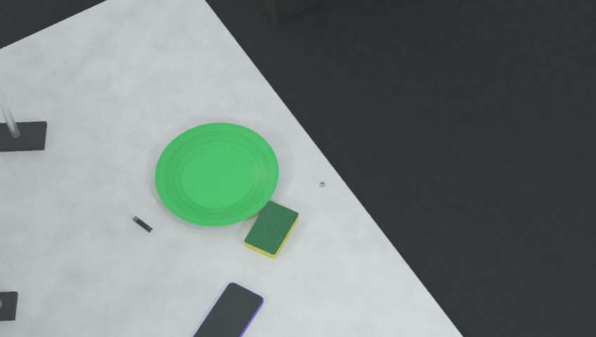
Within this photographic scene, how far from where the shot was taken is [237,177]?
231.2 cm

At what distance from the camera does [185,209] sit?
2.263 metres

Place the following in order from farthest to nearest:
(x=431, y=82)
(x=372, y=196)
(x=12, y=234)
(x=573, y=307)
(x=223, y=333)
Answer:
(x=431, y=82), (x=372, y=196), (x=573, y=307), (x=12, y=234), (x=223, y=333)

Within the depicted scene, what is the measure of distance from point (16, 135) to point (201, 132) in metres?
0.378

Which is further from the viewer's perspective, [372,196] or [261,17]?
[261,17]

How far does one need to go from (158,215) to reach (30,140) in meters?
0.323

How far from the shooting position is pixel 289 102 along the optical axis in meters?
3.357

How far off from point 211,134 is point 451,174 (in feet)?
3.423

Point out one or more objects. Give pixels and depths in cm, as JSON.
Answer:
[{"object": "plate", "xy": [216, 174], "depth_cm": 231.8}]

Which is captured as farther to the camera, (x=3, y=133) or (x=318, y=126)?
(x=318, y=126)

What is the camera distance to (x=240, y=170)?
91.42 inches

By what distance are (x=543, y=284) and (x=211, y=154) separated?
43.49 inches

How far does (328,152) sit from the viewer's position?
3258 millimetres

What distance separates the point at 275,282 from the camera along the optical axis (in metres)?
2.185

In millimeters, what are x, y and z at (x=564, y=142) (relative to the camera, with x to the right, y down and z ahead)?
(752, -74, 3256)

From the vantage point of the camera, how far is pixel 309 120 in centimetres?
332.1

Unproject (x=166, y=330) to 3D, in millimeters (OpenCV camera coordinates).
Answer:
(-242, 300, 2136)

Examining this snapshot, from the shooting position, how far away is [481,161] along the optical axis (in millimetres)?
3228
